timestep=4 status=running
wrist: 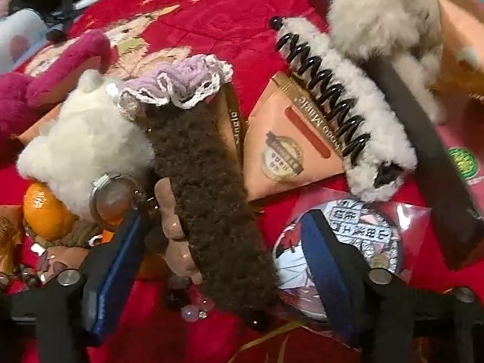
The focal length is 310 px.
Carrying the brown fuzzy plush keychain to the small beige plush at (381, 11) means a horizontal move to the right in the frame.
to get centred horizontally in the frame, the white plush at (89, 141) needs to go right.
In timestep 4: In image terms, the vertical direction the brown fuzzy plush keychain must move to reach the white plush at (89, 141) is up.
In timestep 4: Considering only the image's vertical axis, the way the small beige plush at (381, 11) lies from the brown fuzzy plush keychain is up.
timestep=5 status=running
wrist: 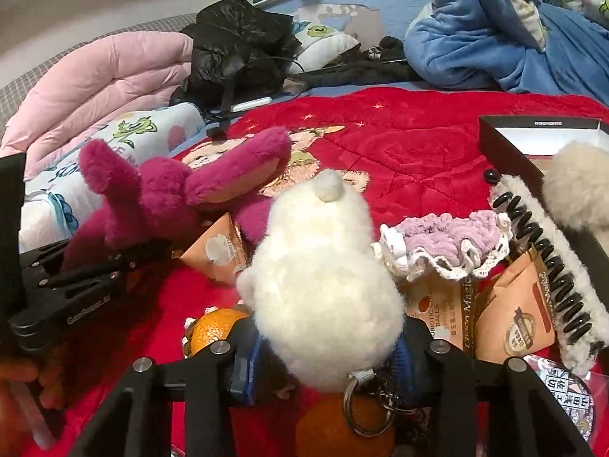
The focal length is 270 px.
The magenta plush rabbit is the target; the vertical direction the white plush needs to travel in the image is up.
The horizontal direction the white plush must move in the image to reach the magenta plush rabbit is left.
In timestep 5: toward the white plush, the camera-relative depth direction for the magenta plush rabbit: closer
